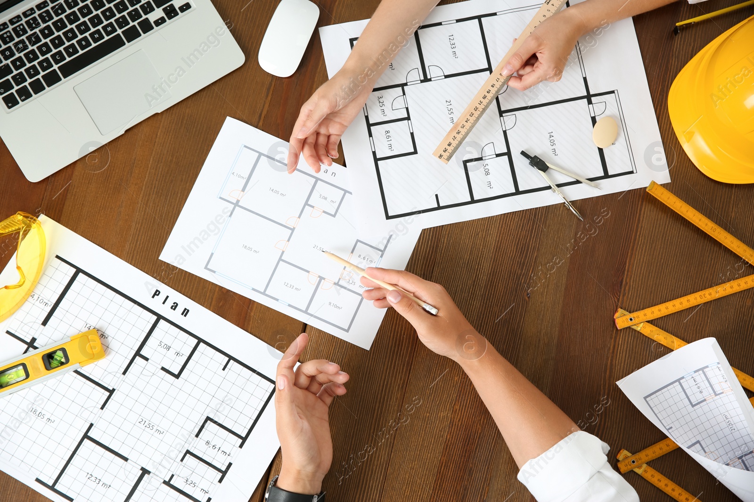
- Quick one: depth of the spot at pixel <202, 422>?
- 68.5 cm
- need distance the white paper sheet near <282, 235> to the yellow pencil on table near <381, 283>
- 15.1 cm
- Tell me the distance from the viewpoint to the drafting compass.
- 71.2 cm
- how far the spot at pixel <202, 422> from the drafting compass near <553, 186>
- 54.7 cm
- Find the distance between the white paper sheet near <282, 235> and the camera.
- 70.5 cm
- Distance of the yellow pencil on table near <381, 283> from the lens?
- 65.2 cm
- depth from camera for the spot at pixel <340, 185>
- 71.4 cm
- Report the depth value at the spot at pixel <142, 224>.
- 70.0 cm
